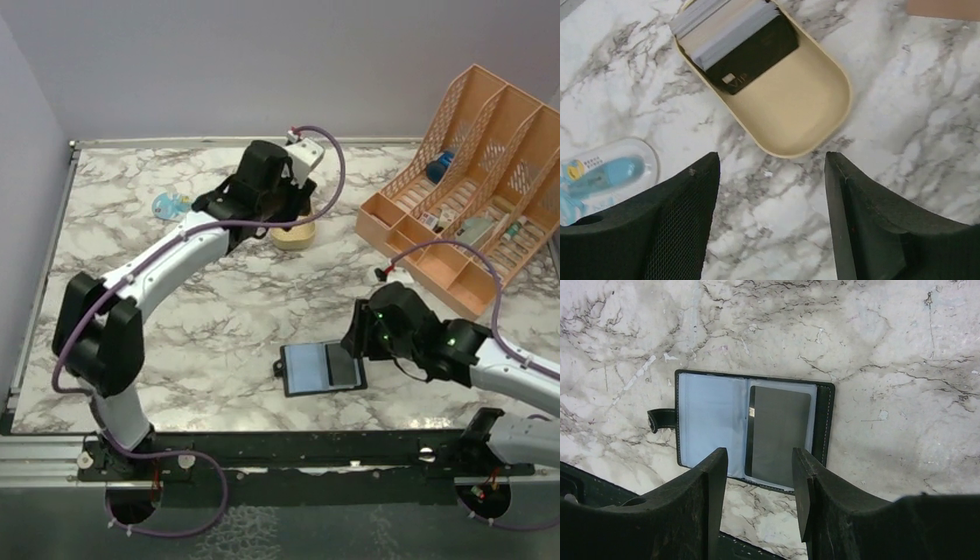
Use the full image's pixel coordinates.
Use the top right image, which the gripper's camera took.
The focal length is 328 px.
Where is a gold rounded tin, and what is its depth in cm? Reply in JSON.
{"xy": [796, 103], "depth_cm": 33.3}
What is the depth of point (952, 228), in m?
0.064
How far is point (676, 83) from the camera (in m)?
0.361
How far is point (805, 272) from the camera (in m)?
0.316
